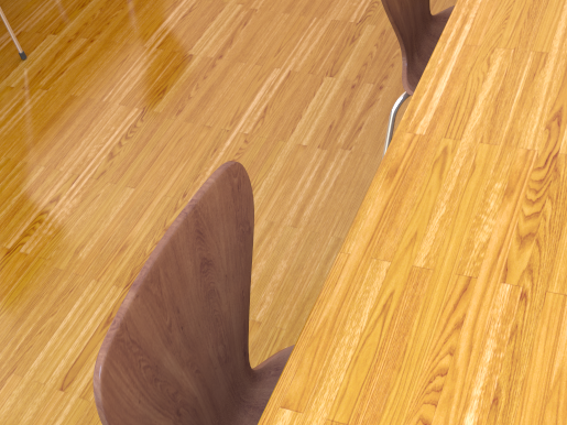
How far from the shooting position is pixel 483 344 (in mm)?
1039

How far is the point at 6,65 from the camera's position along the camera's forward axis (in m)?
2.78

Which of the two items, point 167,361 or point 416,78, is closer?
point 167,361

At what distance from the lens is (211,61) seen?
2.71 m

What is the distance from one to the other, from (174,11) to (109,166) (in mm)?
782

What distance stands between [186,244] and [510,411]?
0.38 metres

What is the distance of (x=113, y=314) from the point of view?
1.96 metres

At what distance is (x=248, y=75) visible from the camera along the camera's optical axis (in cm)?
264

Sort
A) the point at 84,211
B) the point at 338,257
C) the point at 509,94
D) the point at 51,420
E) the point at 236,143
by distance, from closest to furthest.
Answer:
the point at 338,257, the point at 509,94, the point at 51,420, the point at 84,211, the point at 236,143

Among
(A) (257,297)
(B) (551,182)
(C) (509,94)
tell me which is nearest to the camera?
(B) (551,182)

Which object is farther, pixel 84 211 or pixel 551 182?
pixel 84 211

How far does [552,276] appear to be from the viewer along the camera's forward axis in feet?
3.64

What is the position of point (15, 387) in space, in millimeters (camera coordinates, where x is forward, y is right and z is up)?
(1821, -511, -335)

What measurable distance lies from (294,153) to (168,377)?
132 cm

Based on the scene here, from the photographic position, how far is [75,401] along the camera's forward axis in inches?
70.3

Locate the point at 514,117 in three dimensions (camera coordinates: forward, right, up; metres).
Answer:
(1.35, 0.31, 0.13)

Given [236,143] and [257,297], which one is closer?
[257,297]

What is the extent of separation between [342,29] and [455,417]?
1.96 metres

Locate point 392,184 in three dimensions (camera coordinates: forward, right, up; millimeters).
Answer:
(1256, 136, 35)

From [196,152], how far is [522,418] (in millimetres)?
1522

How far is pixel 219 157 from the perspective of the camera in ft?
7.72

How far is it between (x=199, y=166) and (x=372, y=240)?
3.96ft

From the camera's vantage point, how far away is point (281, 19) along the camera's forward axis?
2.86m
